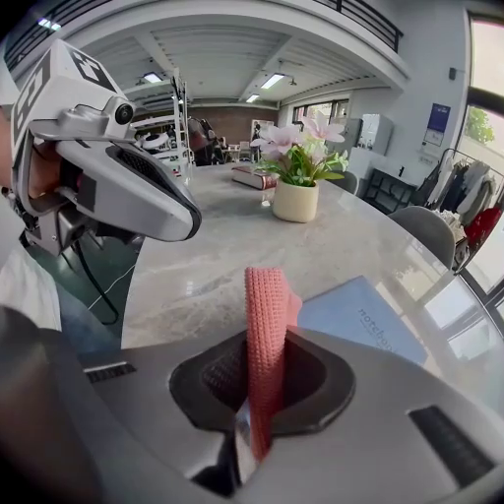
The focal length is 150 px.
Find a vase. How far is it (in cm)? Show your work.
Location: (295, 204)
Endpoints: (274, 199), (317, 204)
Size in pixels = sqrt((317 - 274)^2 + (204 - 199)^2) = 43 px
Real size: about 9.4 cm
Depth = focal length * real size / size in pixels = 150 * 9.4 / 43 = 32.8 cm
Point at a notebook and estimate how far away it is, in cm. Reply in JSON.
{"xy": [351, 312], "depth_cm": 16.1}
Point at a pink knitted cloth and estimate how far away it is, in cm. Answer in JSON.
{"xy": [273, 307], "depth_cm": 7.9}
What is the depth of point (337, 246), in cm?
27.1
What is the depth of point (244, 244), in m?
0.251
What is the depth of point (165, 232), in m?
0.080
